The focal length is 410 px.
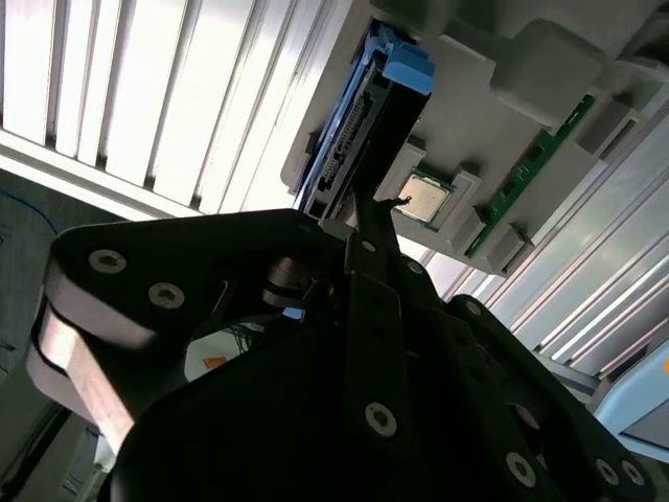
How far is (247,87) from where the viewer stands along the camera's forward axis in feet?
0.954

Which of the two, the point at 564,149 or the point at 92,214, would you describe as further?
the point at 92,214

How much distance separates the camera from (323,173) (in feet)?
0.523

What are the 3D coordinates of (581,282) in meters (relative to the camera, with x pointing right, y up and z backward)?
(0.220, -0.030, -0.364)

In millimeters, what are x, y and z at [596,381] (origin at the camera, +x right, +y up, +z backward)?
(276, -139, -429)

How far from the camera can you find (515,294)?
1.228ft

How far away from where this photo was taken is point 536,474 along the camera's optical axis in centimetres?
6.6

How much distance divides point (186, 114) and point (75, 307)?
266 mm

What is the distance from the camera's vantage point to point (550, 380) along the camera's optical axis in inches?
4.02

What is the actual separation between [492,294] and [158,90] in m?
0.323

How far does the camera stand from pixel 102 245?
0.078 m

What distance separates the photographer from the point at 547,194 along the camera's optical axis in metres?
0.313

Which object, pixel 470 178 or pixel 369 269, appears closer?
pixel 369 269

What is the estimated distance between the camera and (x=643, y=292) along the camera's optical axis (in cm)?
36.8

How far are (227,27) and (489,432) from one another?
0.931 ft

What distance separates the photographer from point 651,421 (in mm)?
407

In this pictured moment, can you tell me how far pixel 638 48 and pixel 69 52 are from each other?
37.2 cm

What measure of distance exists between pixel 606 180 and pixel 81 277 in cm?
35.1

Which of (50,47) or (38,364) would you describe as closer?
(38,364)

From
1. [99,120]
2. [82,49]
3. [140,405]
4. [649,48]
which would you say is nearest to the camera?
[140,405]

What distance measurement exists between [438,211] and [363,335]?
9.85 inches

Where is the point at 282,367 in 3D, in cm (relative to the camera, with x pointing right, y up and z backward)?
(-0.9, -2.1, -7.5)

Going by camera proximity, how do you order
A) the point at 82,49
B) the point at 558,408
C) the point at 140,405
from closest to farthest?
the point at 140,405 → the point at 558,408 → the point at 82,49
